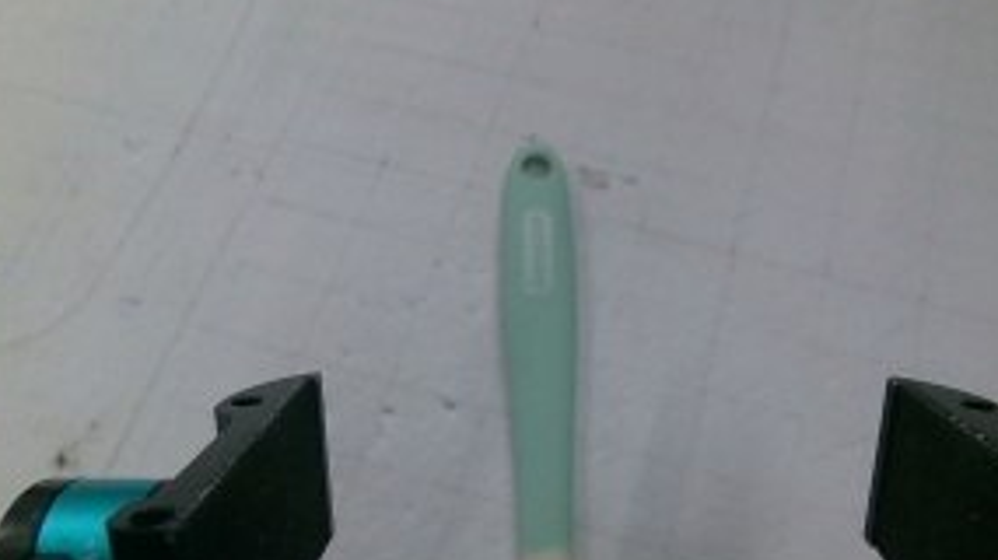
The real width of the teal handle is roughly 16 millimetres.
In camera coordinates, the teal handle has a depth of 195 millimetres.
